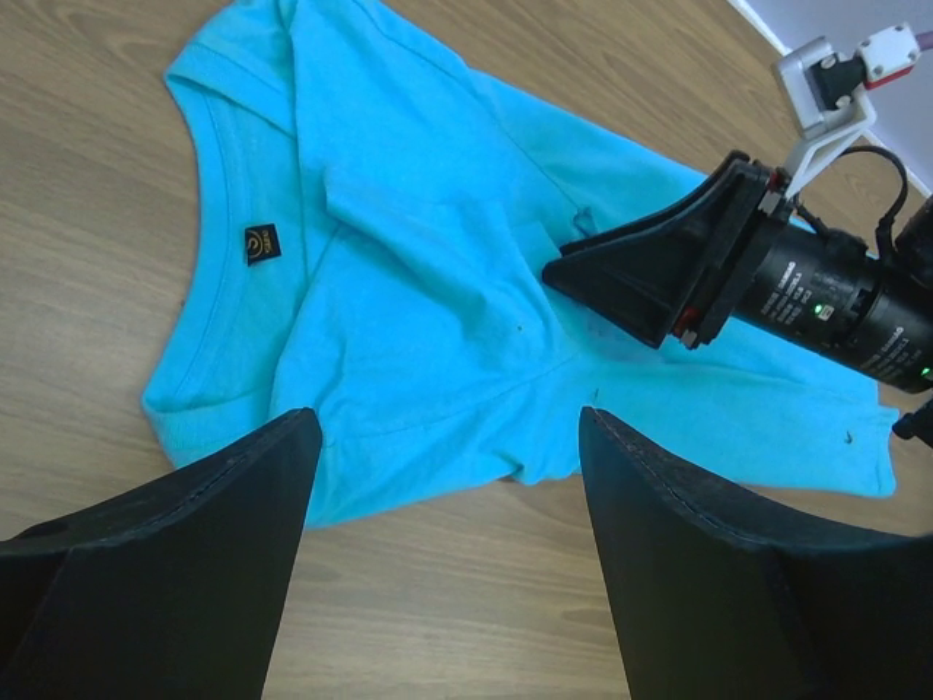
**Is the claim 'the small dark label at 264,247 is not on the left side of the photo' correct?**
no

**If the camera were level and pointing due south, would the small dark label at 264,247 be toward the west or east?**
east

